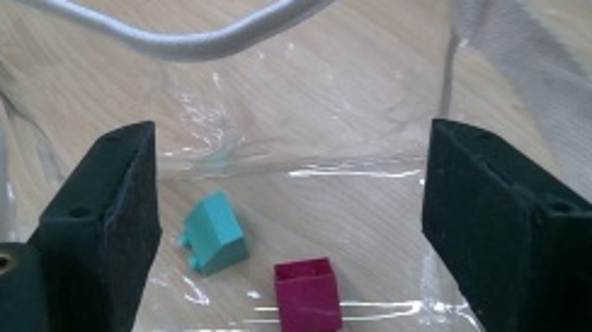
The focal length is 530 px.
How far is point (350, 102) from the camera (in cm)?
36.4
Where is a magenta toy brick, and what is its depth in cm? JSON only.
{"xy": [306, 279], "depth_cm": 27.3}
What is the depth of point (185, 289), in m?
0.303
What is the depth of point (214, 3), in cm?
43.4
